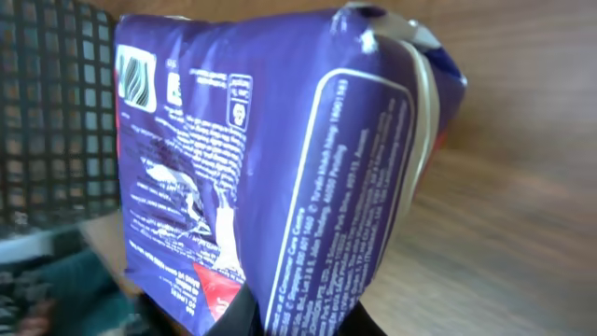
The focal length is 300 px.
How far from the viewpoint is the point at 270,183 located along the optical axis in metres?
0.06

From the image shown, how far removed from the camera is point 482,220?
194 millimetres

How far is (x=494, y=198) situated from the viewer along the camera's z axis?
0.621 ft

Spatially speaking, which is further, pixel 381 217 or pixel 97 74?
pixel 97 74

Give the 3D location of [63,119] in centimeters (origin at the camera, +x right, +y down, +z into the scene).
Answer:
(-34.6, -6.9, 44.7)

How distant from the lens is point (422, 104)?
0.184ft

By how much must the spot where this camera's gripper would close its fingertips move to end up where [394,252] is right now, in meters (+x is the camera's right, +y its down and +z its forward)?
(0.076, 0.032, 0.139)

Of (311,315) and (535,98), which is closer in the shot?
(311,315)

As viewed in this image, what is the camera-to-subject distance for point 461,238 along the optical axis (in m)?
0.20

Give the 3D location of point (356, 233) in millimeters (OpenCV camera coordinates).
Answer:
(12, 13, 58)

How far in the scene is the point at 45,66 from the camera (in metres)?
0.43

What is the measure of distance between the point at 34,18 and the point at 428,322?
1.948ft

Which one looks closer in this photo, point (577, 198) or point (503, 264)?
point (577, 198)

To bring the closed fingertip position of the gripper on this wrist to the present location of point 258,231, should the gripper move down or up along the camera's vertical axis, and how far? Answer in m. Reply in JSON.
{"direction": "up", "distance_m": 0.021}

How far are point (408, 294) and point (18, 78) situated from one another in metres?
0.54

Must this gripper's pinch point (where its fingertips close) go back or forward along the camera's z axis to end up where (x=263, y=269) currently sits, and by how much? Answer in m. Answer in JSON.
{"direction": "back", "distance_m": 0.033}

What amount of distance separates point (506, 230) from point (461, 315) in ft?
0.22

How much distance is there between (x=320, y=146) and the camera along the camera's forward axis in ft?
0.17

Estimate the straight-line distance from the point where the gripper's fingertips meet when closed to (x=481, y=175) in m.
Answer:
0.16

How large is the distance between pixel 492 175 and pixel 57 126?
1.774 feet

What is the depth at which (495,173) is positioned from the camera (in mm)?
188

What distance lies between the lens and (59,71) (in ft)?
1.45

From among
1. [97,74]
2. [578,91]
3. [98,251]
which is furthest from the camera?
[98,251]

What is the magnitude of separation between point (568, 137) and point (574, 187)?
27mm

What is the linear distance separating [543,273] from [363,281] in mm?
177

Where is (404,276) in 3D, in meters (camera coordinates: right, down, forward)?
(0.083, 0.084, 0.229)

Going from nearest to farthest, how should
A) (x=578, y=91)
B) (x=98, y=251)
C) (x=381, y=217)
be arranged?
(x=381, y=217) < (x=578, y=91) < (x=98, y=251)
